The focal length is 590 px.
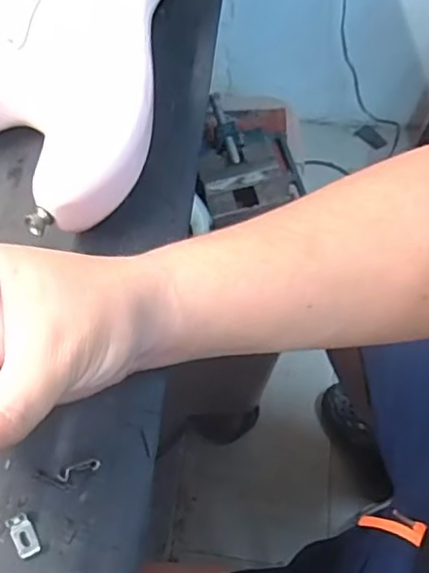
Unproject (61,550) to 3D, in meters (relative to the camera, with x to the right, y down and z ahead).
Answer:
(-0.074, 0.129, 0.268)

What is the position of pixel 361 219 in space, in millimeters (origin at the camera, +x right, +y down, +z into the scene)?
(75, -33, 328)

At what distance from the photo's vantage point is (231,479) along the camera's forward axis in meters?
1.045

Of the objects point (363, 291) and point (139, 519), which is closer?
point (139, 519)

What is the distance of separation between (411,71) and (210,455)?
932 mm

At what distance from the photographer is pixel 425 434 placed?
500 millimetres

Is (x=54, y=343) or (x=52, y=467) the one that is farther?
(x=52, y=467)

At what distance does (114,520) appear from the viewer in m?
0.279

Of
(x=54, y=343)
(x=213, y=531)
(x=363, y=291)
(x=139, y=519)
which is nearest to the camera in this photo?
(x=54, y=343)

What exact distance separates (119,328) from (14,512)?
11.4 centimetres

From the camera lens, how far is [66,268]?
10.09 inches

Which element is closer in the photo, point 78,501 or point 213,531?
point 78,501

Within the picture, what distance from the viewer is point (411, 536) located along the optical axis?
43.9cm

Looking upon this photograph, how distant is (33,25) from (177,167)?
0.128 meters

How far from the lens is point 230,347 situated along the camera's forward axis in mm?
324

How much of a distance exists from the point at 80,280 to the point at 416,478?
1.233 feet

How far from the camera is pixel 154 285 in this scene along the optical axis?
0.275 meters

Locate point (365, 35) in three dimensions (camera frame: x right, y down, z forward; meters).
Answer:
(0.300, -0.501, 1.336)

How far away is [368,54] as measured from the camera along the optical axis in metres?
1.365

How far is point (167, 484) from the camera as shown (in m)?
1.027

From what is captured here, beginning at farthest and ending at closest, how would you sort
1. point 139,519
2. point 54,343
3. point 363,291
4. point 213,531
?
point 213,531 → point 363,291 → point 139,519 → point 54,343

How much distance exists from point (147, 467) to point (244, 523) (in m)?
0.784

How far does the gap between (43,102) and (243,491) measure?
2.707ft
